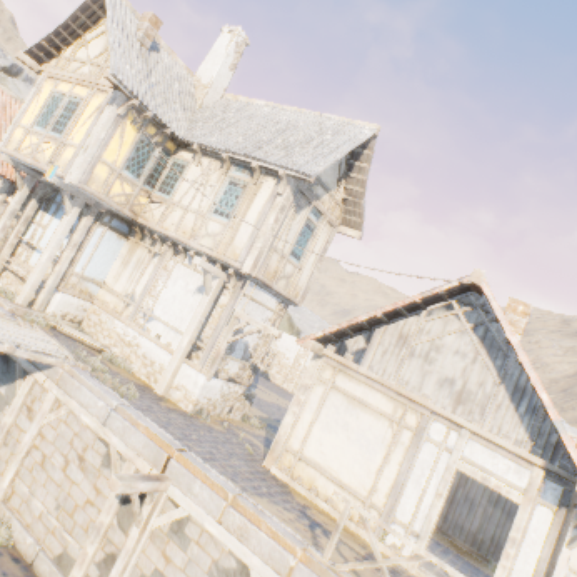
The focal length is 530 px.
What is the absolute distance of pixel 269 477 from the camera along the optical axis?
1303 centimetres

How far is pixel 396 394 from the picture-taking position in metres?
13.0

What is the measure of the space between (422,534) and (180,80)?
48.6ft

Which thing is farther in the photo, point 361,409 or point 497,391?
point 361,409

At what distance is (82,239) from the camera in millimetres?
15817

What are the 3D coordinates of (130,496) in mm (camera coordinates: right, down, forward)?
(-2817, 3527, 9800)

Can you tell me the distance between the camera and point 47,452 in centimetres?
1182

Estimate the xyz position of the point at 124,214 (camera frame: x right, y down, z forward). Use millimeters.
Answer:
(-5230, -2379, 16217)

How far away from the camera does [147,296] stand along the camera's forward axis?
16530mm

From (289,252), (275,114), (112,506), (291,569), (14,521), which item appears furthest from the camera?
(275,114)

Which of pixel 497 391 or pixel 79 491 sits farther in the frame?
pixel 497 391

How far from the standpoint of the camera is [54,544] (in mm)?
11177

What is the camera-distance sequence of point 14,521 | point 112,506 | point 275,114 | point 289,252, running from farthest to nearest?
1. point 275,114
2. point 289,252
3. point 14,521
4. point 112,506

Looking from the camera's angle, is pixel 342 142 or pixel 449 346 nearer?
pixel 449 346

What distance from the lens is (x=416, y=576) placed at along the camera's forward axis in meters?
12.0

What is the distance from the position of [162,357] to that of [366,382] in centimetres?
582

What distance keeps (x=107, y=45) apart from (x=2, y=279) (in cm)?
845

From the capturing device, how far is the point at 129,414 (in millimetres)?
11263

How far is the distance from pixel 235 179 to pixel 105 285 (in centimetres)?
571

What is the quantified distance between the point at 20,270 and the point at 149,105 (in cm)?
704

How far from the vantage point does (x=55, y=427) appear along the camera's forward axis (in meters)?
11.9

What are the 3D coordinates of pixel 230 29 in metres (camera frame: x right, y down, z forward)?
(-2.19, -9.89, 18.84)

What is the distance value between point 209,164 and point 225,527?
33.5 ft
